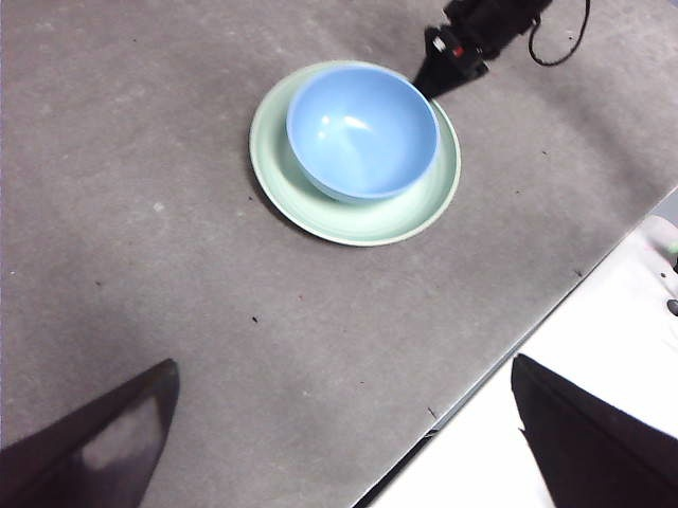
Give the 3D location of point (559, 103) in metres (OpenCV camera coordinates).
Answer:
(0.271, -0.193, 0.616)

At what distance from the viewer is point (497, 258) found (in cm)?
46.7

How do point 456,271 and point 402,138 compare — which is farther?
point 402,138

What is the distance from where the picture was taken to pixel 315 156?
480 mm

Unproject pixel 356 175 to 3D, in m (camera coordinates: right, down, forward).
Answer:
(0.009, -0.079, 0.479)

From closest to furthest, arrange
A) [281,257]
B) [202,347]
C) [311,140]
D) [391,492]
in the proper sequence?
[391,492] < [202,347] < [281,257] < [311,140]

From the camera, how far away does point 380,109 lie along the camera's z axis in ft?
1.614

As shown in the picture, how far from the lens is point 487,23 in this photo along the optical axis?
0.453 metres

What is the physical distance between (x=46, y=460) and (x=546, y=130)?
610 millimetres

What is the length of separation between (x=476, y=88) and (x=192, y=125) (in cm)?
34.4

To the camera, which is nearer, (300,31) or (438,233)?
(438,233)

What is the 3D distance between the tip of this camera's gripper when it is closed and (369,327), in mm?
282

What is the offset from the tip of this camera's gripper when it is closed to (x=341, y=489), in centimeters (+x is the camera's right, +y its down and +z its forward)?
(-0.5, 13.4, 21.3)

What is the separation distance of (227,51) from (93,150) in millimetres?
195

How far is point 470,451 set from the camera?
0.369 m

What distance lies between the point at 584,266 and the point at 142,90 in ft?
1.570

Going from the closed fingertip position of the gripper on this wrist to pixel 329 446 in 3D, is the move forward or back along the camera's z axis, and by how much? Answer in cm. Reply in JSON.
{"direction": "forward", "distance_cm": 22.6}

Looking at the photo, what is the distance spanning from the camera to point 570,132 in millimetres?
590

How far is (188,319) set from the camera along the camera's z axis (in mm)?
376

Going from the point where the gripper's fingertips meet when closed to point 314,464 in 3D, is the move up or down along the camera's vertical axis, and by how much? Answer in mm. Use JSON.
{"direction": "down", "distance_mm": 119}

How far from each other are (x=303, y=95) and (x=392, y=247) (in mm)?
164

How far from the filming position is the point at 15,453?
0.259 ft

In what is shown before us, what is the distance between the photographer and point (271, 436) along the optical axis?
345 mm

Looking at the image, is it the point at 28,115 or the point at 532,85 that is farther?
the point at 532,85

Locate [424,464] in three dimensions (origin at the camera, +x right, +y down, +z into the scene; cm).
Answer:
(5.7, 15.5, 35.8)

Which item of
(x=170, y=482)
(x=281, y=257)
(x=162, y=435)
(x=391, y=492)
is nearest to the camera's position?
(x=162, y=435)

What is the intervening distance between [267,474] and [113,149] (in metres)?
0.316
